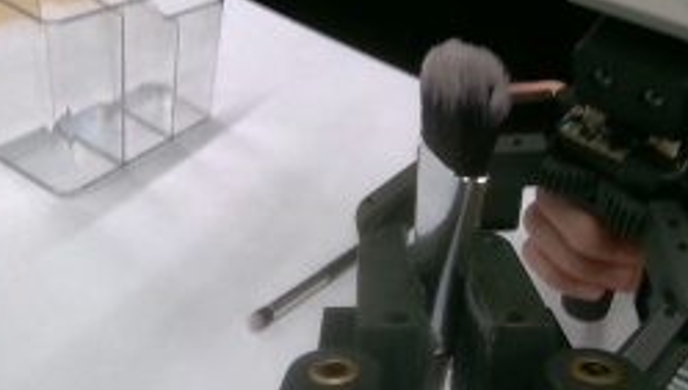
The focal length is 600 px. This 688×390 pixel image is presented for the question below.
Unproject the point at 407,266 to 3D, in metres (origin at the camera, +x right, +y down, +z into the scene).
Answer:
(0.009, 0.011, 0.088)

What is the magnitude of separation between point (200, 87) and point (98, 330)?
18.0 cm

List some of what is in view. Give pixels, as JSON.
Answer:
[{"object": "clear organizer", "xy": [84, 59]}]

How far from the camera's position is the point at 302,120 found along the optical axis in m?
0.450

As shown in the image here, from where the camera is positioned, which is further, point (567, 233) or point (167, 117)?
point (167, 117)

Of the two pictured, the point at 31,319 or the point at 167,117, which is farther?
the point at 167,117

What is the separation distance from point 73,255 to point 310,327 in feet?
0.402

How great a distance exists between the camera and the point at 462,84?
7.6 cm

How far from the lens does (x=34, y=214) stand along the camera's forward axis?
1.038ft

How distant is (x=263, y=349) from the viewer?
283mm

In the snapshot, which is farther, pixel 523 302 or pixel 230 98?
pixel 230 98

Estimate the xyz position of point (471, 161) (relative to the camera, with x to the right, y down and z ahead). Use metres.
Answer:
(0.017, -0.004, 0.079)

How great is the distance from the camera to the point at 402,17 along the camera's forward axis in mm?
927

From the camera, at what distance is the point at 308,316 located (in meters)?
0.305

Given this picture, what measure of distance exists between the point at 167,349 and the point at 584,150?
0.196 meters

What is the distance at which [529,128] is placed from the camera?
0.235 metres

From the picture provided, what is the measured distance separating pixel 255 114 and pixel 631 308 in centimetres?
28.5

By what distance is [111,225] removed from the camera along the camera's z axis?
32.3 centimetres
